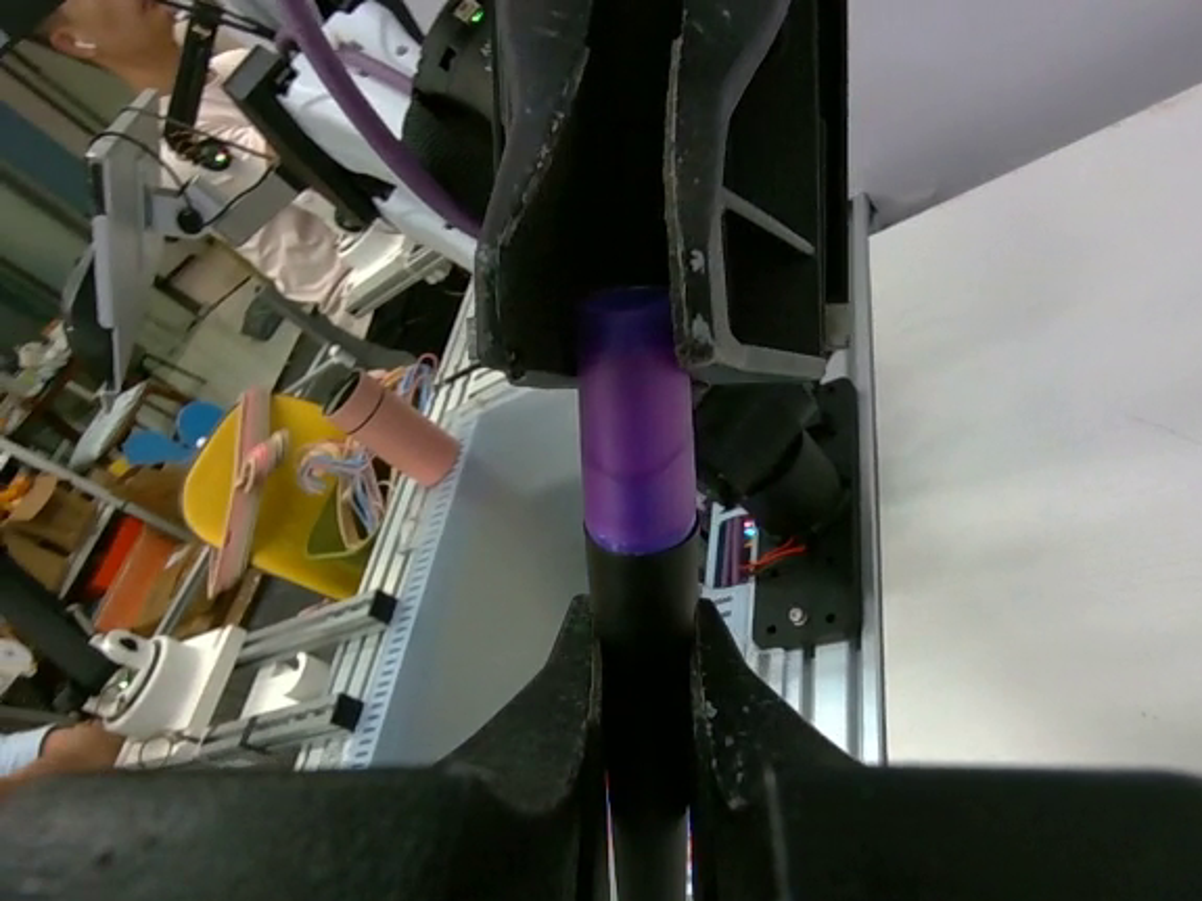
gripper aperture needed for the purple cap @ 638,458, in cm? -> 1.3 centimetres
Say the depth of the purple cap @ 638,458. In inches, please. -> 3.8 inches
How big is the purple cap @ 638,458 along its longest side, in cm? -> 3.2 centimetres
